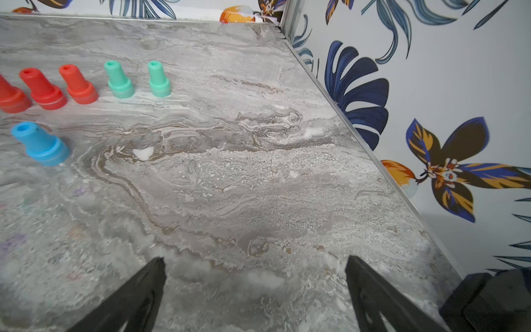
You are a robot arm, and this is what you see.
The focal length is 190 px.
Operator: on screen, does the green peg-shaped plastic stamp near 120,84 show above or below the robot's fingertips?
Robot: above
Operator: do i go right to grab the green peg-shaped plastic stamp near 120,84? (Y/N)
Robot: N
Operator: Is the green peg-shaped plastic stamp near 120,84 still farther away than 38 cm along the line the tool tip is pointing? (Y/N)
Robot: N
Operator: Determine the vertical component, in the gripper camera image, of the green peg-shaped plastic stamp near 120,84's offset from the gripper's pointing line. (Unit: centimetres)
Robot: 6 cm up
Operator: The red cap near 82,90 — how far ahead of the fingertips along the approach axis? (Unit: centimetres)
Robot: 17 cm
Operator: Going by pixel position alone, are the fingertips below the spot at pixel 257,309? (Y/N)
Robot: N
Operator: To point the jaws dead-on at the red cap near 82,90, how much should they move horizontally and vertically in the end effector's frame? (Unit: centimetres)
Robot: 21 cm to the left and 6 cm up
